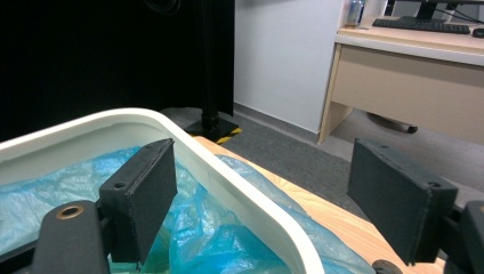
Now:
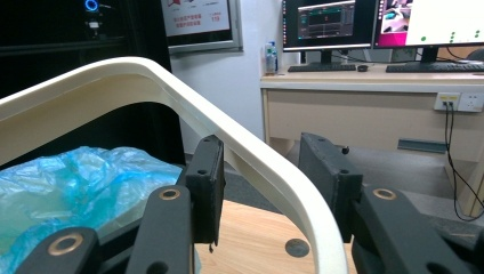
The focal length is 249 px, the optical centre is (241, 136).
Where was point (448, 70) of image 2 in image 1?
out of view
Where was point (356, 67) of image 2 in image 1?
[471, 31]
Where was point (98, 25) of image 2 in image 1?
out of view
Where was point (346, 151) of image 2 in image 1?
[413, 130]
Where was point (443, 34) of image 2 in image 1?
out of view
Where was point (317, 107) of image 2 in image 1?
[401, 77]
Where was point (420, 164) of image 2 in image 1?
out of view
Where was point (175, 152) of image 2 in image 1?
[224, 100]
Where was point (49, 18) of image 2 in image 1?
out of view
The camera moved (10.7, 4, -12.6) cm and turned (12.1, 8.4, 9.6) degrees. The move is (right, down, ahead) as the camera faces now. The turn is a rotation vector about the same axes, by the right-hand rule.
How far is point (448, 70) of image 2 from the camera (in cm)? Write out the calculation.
Match in image 1: out of view, so can't triangulate
Estimated depth ≈ 126.4 cm
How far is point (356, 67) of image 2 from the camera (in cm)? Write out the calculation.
Match in image 1: (471, 31)
Lens distortion: small
Corrected for the turn = (471, 31) rotated by (-12.1, -8.4, -9.6) degrees = (386, 69)
Shift in x = 386 − 356 = 30 px
Pixels from centre = 386 − 241 = 145 px
Depth = (focal length × move right − pixels from centre × move ahead) / shift = (249 × 10.7 − 145 × (-12.6)) / 30 = (2664.3 − (-1827)) / 30 = 4491.3 / 30 = 149.7 cm
